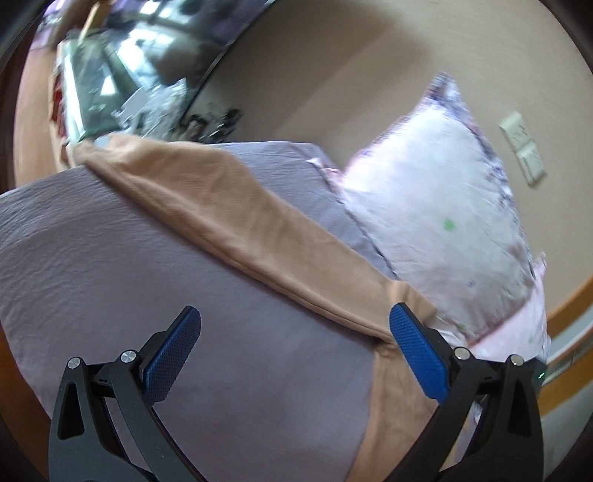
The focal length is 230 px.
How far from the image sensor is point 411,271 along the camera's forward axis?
0.37 meters

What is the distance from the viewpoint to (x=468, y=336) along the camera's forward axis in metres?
0.40

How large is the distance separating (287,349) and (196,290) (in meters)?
0.09

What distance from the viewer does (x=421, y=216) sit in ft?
1.09

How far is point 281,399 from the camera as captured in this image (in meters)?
0.14

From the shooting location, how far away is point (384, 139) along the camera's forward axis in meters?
0.34

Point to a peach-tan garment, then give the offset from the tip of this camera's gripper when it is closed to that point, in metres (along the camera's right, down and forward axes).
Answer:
[237, 218], offset (-0.051, -0.056, 0.062)

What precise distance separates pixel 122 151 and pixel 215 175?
0.306 ft

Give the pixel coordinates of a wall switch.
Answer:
[525,151]

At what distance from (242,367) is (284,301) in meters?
0.07

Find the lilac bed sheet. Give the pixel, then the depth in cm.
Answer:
(111, 267), 10.9 cm

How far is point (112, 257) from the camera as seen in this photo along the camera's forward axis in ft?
0.37

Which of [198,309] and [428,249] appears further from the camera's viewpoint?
[428,249]

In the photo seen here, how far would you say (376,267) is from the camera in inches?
14.01

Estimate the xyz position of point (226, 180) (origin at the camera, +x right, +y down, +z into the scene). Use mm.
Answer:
(-66, -60, 203)

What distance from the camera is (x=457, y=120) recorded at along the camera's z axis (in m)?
0.29

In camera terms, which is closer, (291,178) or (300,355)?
(300,355)

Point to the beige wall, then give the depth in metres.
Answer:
[333,74], 0.410 metres

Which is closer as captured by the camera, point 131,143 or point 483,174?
point 131,143

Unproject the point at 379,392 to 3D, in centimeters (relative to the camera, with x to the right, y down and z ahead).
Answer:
(9.5, 17.0, 20.8)

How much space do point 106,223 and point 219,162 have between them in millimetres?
120
